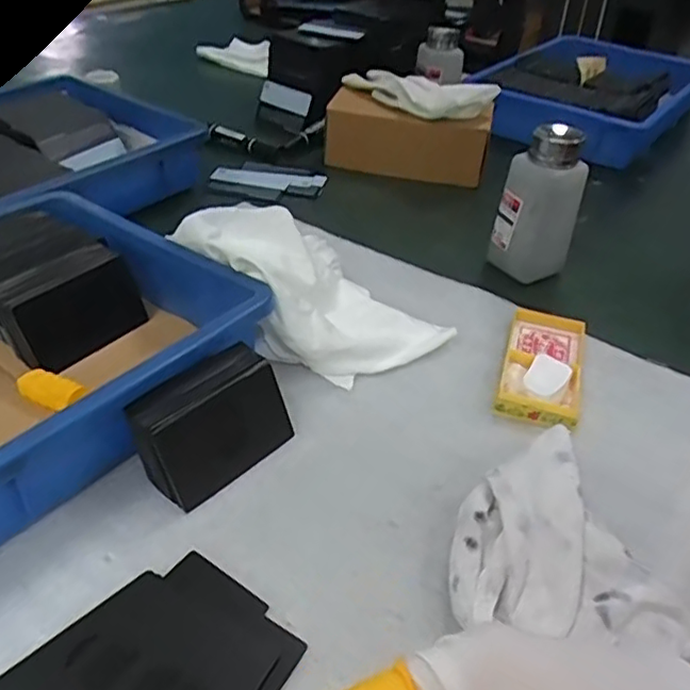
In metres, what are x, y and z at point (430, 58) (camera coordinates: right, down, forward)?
(0.101, -0.339, 0.767)

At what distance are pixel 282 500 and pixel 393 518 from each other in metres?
0.064

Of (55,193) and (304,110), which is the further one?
(304,110)

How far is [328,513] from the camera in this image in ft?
1.208

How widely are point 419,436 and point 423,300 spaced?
15.1 centimetres

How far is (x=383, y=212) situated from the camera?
2.164ft

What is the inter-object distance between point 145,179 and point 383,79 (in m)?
0.291

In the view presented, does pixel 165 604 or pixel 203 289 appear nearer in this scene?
pixel 165 604

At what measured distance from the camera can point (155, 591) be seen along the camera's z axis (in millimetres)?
324

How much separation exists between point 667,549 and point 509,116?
0.606 m

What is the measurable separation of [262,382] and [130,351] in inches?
4.58

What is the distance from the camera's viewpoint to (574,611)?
0.319 metres

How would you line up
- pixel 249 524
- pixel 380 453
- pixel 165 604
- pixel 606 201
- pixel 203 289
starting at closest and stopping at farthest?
pixel 165 604 < pixel 249 524 < pixel 380 453 < pixel 203 289 < pixel 606 201

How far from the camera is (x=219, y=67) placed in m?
0.985

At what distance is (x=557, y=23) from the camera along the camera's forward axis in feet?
8.083

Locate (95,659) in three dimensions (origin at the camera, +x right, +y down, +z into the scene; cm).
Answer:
(-11.4, 14.3, 29.5)

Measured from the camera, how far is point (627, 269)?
26.44 inches

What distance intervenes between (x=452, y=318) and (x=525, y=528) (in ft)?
0.699

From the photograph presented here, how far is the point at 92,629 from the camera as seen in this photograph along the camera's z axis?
30.7 cm

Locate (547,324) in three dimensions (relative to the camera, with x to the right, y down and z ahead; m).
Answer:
(0.156, -0.016, 0.499)

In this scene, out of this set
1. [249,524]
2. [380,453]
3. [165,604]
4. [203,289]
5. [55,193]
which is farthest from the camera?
[55,193]

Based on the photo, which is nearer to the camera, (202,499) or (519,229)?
(202,499)

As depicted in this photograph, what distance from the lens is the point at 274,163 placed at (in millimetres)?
731
